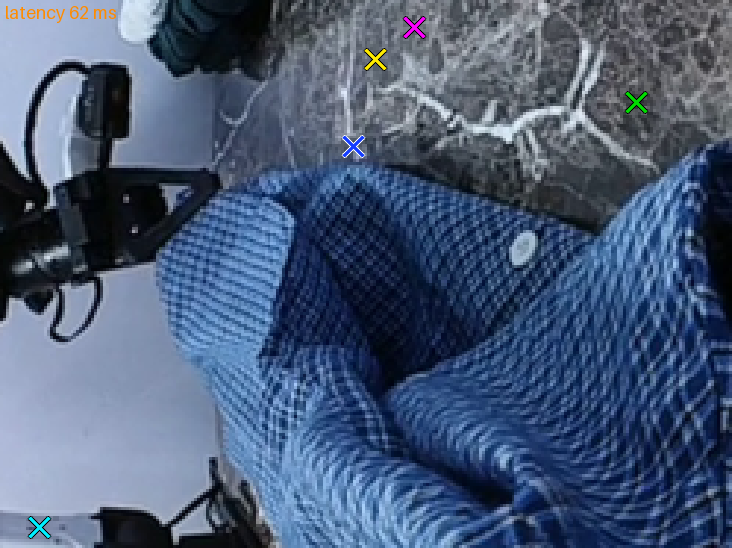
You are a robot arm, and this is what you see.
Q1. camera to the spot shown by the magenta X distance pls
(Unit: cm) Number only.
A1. 39

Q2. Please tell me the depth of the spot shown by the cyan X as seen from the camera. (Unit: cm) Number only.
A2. 70

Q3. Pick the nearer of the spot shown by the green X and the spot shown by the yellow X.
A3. spot shown by the green X

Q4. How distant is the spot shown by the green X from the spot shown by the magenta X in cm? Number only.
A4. 18

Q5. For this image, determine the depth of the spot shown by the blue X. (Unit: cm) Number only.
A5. 47

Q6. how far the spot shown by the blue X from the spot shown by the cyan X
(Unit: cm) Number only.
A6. 49

